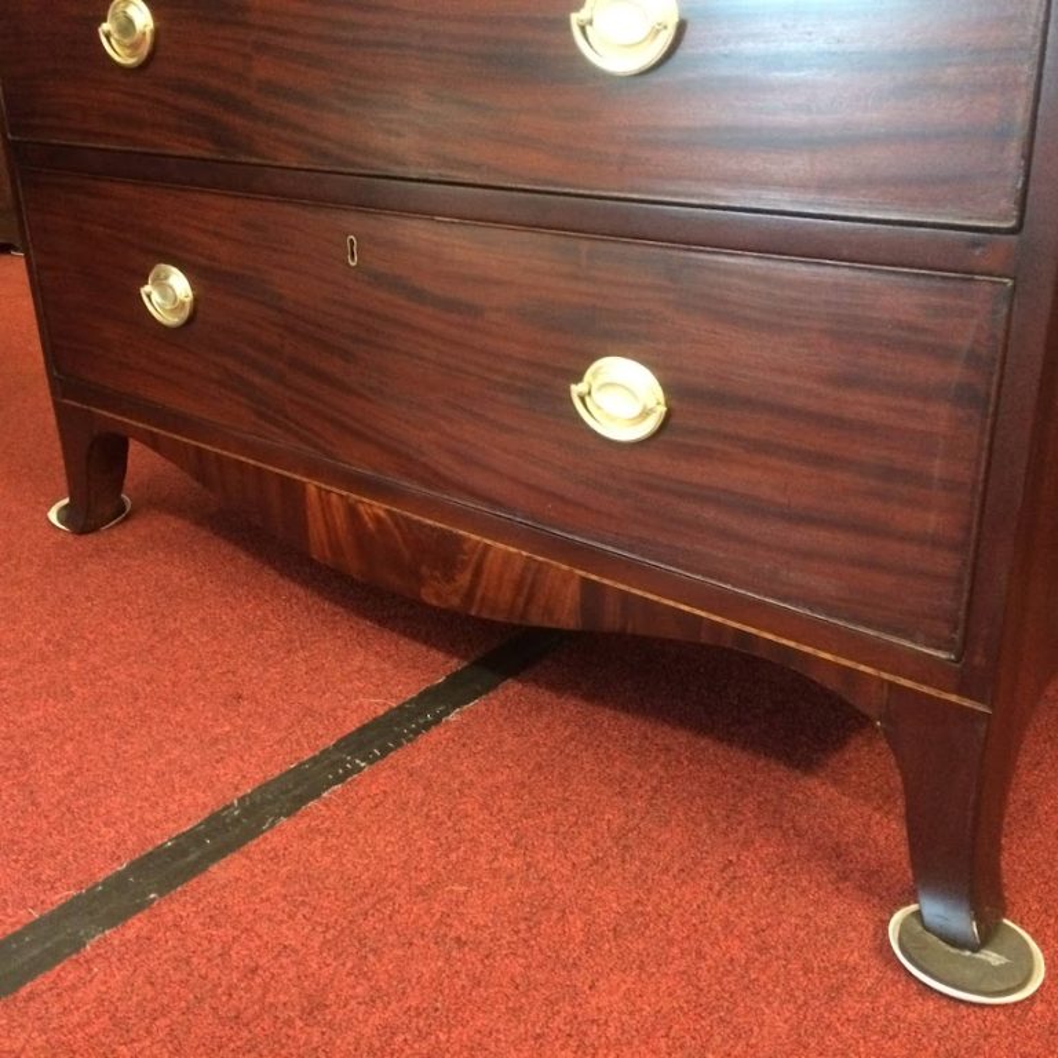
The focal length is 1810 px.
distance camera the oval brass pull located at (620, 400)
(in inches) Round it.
44in

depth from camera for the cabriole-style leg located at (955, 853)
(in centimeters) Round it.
108cm

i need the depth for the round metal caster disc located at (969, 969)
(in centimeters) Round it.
108cm

